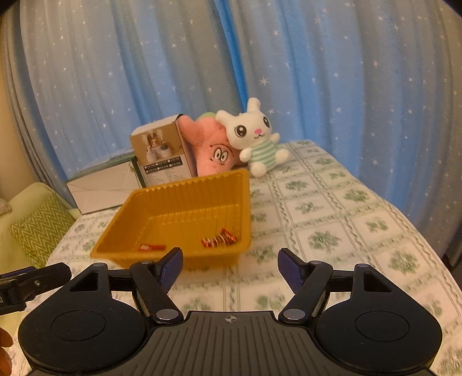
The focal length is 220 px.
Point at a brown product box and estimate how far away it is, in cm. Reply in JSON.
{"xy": [166, 159], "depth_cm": 54.6}
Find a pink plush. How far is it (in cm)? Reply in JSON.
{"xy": [214, 153], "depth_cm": 54.4}
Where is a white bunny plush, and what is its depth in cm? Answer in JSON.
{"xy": [249, 135], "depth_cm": 49.4}
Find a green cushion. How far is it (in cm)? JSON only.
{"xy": [53, 219], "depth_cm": 95.5}
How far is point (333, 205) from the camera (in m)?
0.377
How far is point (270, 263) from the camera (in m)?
0.309
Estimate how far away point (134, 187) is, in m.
0.560
